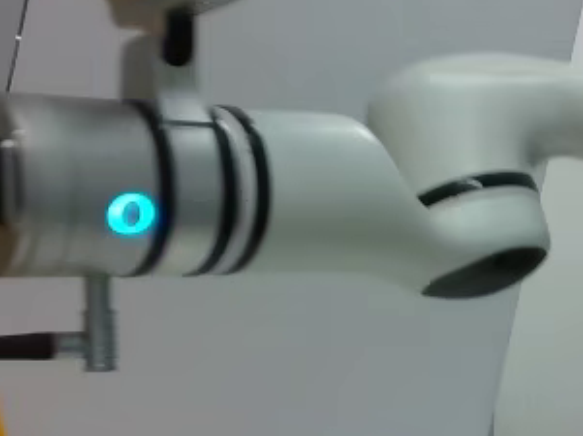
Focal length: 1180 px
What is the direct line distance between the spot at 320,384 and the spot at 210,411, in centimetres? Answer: 8.2
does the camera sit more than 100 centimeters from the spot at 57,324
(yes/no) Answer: no
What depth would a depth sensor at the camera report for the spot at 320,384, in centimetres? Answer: 82.8
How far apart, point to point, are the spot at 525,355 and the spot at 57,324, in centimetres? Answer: 161.6
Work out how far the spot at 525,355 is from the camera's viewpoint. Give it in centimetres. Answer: 233.3
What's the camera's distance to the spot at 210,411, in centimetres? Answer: 83.9
